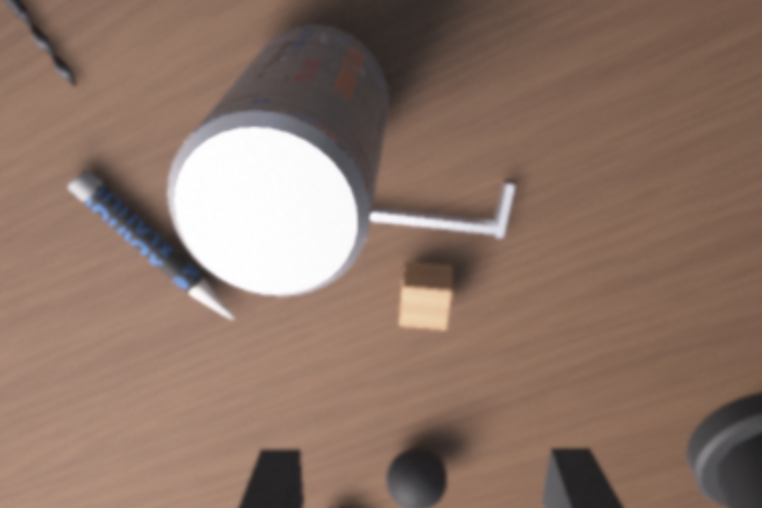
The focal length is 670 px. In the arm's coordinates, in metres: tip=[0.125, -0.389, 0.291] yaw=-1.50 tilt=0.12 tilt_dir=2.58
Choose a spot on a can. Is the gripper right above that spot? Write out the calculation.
Can: at (286, 164)
Going straight down, the gripper lands at: (430, 110)
Error right in the image ≈ -0.045 m
Error up in the image ≈ 0.022 m (measured parallel to the ground, though from here the point appears below the landing spot)
Image right, in the arm's axes = (cos(yaw), sin(yaw)) = (cos(-1.50), sin(-1.50)) = (0.071, -0.997)
Image up, in the arm's axes = (-sin(yaw), cos(yaw)) = (0.997, 0.071)
Move = error right * image right + error up * image up = -0.045 * (0.071, -0.997) + 0.022 * (0.997, 0.071) = (0.019, 0.046) m
New position = tip + move = (0.125, -0.389) + (0.019, 0.046) = (0.144, -0.343) m
Length of the move = sqrt(0.019^2 + 0.046^2) = 0.050 m
Lined up (within 0.02 m)? 0.050 >= 0.02, so no
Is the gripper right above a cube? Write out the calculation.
Cube: at (425, 295)
Going straight down, the gripper lands at: (430, 110)
Error right in the image ≈ 0.002 m
Error up in the image ≈ -0.087 m
Image right, in the arm's axes = (cos(yaw), sin(yaw)) = (cos(-1.50), sin(-1.50)) = (0.071, -0.997)
Image up, in the arm's axes = (-sin(yaw), cos(yaw)) = (0.997, 0.071)
Move = error right * image right + error up * image up = 0.002 * (0.071, -0.997) + (-0.087) * (0.997, 0.071) = (-0.087, -0.008) m
New position = tip + move = (0.125, -0.389) + (-0.087, -0.008) = (0.038, -0.397) m
Length of the move = sqrt((-0.087)^2 + (-0.008)^2) = 0.087 m
Lined up (within 0.02 m)? 0.087 >= 0.02, so no
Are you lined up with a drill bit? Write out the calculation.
Drill bit: at (19, 11)
Going straight down, the gripper lands at: (430, 110)
Error right in the image ≈ -0.183 m
Error up in the image ≈ 0.040 m
Image right, in the arm's axes = (cos(yaw), sin(yaw)) = (cos(-1.50), sin(-1.50)) = (0.071, -0.997)
Image up, in the arm's axes = (-sin(yaw), cos(yaw)) = (0.997, 0.071)
Move = error right * image right + error up * image up = -0.183 * (0.071, -0.997) + 0.040 * (0.997, 0.071) = (0.027, 0.185) m
New position = tip + move = (0.125, -0.389) + (0.027, 0.185) = (0.152, -0.204) m
Length of the move = sqrt(0.027^2 + 0.185^2) = 0.187 m
Lined up (within 0.02 m)? 0.187 >= 0.02, so no
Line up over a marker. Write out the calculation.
Marker: at (143, 239)
Going straight down, the gripper lands at: (430, 110)
Error right in the image ≈ -0.146 m
Error up in the image ≈ -0.069 m
Image right, in the arm's axes = (cos(yaw), sin(yaw)) = (cos(-1.50), sin(-1.50)) = (0.071, -0.997)
Image up, in the arm's axes = (-sin(yaw), cos(yaw)) = (0.997, 0.071)
Move = error right * image right + error up * image up = -0.146 * (0.071, -0.997) + (-0.069) * (0.997, 0.071) = (-0.079, 0.141) m
New position = tip + move = (0.125, -0.389) + (-0.079, 0.141) = (0.046, -0.248) m
Length of the move = sqrt((-0.079)^2 + 0.141^2) = 0.162 m
Lined up before moving (within 0.02 m)? 0.162 >= 0.02, so no
